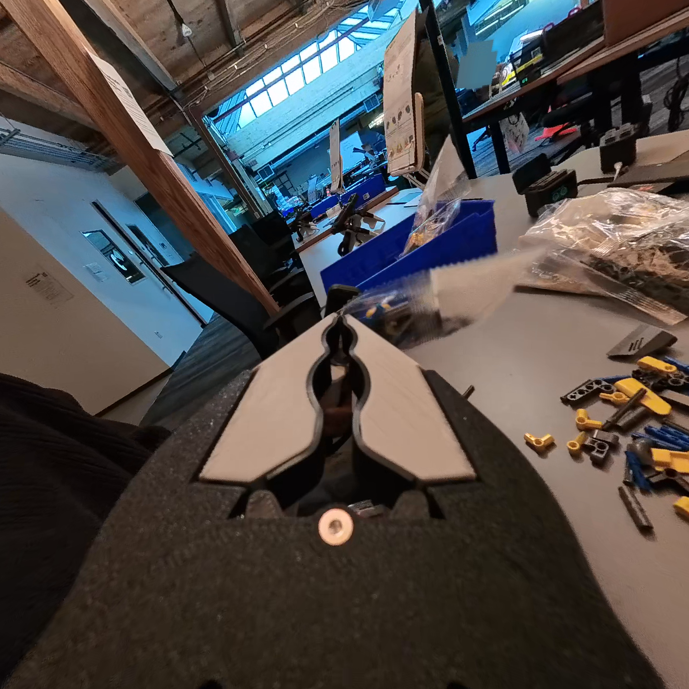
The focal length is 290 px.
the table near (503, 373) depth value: 31 cm
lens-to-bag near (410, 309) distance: 15 cm
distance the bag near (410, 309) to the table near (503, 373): 22 cm
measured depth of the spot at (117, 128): 141 cm
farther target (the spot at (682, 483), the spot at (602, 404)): The spot at (602, 404)
